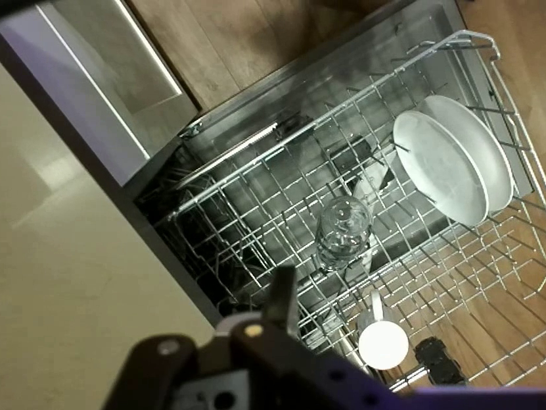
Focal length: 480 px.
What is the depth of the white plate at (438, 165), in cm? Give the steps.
Physical size ~ 19.9 cm
Edge pixels: (403, 112), (476, 224)
Apparent size = sqrt((476 - 403)**2 + (224 - 112)**2) = 134 px
Depth = focal length * physical size / apparent size = 480 * 19.9 / 134 = 71.3 cm
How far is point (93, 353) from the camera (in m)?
0.46
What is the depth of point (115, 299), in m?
0.45
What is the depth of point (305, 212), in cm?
82.7
